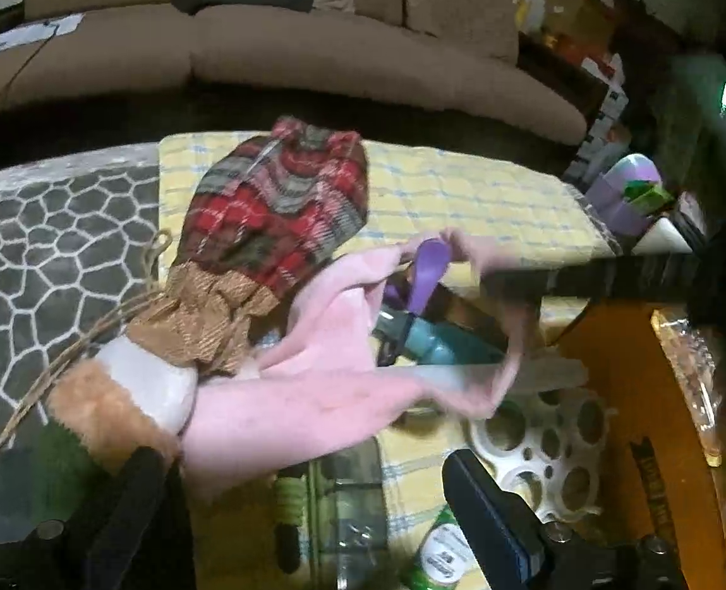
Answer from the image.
Estimate the distance between the camera and the spot at pixel (263, 507). Use centimetres.
Answer:
Around 15.3cm.
Relative to the pink cloth at pixel (313, 383), how far back does the spot at pixel (14, 117) sit in centimetres? (Use absent if it's out of view.)
Answer:
32.9cm behind.
Where in the image do you see the sofa, and how far from the camera (in centimetres)? (Use absent if it's out of view.)
Answer:
(249, 48), 65.6cm
For this image, determine the depth of the red plaid drawstring bag at pixel (281, 206). Use centimetres. (Use absent if it's out of view.)
Answer:
Somewhere near 17.3cm.
